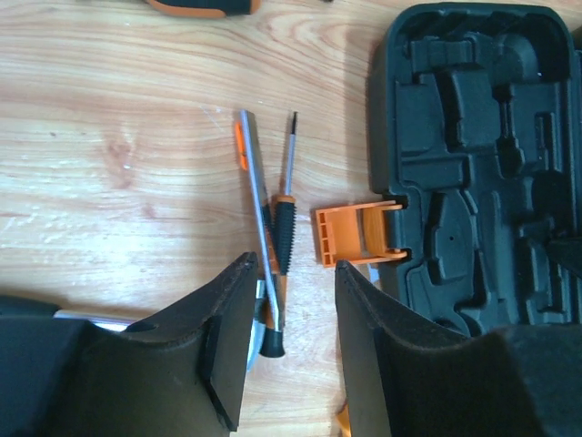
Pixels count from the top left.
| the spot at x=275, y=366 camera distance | 220 millimetres |
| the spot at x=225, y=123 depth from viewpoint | 205 millimetres |
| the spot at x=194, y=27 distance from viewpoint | 197 millimetres |
